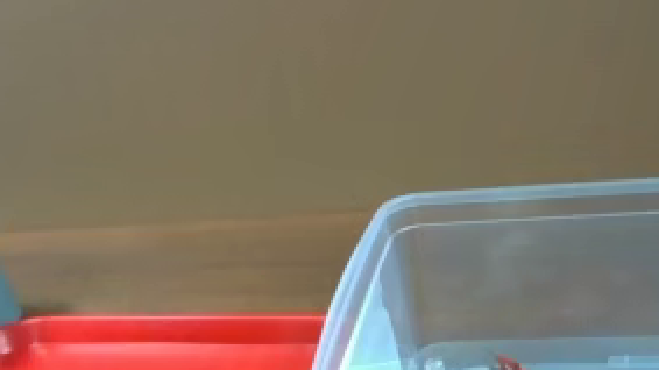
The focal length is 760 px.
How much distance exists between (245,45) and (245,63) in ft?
0.050

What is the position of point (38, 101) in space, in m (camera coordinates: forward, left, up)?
(0.691, 0.262, 0.075)

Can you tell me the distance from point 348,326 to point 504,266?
0.128 meters

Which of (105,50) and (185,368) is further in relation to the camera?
(105,50)

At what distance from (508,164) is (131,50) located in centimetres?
32.8

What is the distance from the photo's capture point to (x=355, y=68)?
1.998 ft

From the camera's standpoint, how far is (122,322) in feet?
1.643

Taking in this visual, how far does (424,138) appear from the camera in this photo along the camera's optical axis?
0.617 meters

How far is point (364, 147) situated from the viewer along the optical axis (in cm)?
63.2

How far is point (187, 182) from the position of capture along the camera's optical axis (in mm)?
686

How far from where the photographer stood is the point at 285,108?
636 millimetres

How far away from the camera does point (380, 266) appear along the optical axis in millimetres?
339

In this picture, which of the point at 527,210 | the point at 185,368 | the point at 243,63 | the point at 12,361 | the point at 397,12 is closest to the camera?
the point at 527,210

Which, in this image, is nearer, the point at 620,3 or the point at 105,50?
the point at 620,3

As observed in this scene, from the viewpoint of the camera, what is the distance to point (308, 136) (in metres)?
0.640

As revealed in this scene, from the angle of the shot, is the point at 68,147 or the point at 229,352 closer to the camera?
the point at 229,352

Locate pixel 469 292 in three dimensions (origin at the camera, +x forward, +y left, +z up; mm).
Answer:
(398, -74, -57)

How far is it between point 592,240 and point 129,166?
0.451 meters

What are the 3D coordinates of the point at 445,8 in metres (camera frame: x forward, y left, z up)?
(0.575, -0.088, 0.132)

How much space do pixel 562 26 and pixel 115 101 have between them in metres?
0.378

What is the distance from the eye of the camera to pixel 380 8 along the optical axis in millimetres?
587

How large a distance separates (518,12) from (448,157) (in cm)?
12.4

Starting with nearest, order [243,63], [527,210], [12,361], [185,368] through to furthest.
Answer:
[527,210] < [185,368] < [12,361] < [243,63]
